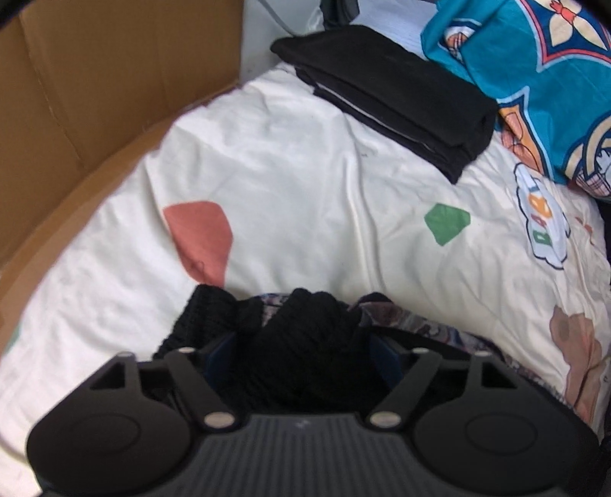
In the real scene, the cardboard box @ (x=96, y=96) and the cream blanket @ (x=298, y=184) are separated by 222 mm, point to point.
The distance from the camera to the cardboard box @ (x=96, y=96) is 176 mm.
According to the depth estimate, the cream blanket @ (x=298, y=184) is 234 mm from the camera.
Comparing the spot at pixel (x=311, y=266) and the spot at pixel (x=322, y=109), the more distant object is the spot at pixel (x=322, y=109).
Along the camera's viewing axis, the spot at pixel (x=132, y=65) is 183 mm out.
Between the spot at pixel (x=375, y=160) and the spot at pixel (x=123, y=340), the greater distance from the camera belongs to the spot at pixel (x=375, y=160).
